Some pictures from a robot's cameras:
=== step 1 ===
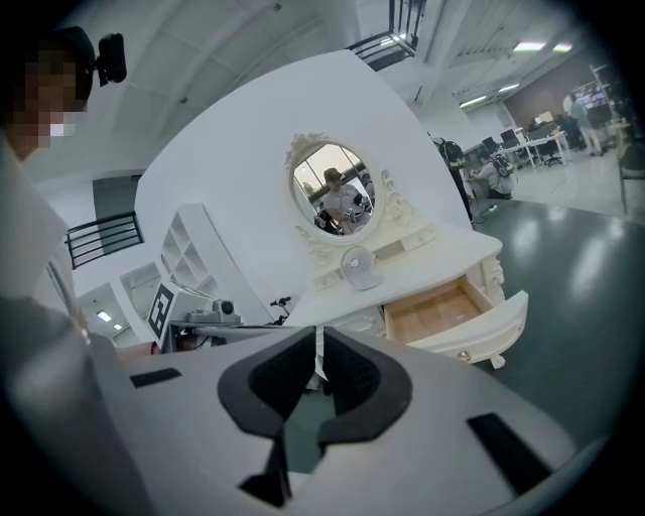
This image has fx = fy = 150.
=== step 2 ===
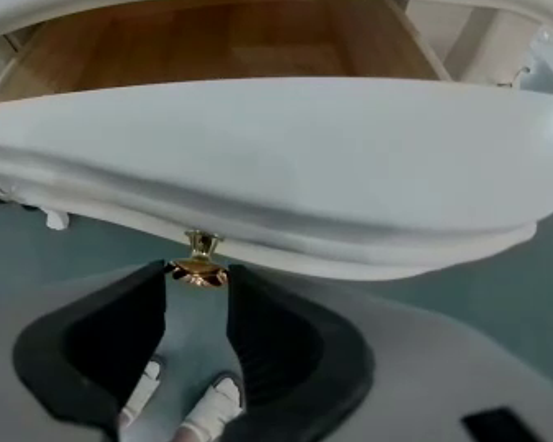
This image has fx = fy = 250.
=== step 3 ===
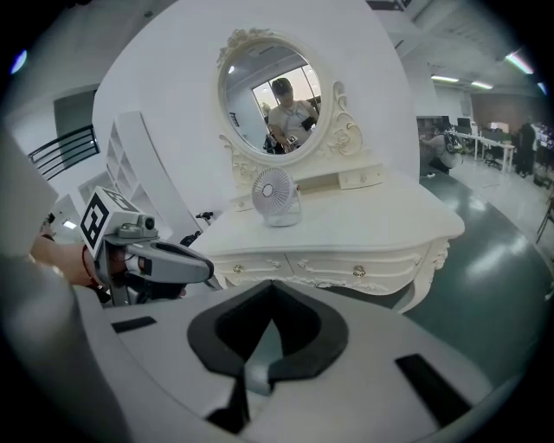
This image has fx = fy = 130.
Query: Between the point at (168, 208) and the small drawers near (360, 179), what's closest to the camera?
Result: The small drawers near (360, 179)
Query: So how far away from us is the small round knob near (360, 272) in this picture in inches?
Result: About 11 inches
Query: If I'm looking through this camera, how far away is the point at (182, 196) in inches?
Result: About 40 inches
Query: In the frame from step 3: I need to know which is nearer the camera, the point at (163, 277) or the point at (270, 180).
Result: The point at (163, 277)
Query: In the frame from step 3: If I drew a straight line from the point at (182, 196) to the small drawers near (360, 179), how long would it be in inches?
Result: About 51 inches
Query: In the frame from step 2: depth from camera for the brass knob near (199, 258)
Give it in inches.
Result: About 5 inches
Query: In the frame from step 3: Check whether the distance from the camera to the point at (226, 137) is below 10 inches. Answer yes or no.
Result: No
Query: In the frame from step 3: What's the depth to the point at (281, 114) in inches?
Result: About 20 inches
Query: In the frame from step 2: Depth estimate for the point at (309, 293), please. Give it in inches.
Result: About 3 inches
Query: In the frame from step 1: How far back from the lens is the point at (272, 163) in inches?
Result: About 35 inches
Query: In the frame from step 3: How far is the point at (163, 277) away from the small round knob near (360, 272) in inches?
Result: About 15 inches
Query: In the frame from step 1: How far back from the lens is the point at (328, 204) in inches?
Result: About 35 inches
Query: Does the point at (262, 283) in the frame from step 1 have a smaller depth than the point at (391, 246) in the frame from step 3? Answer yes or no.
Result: No
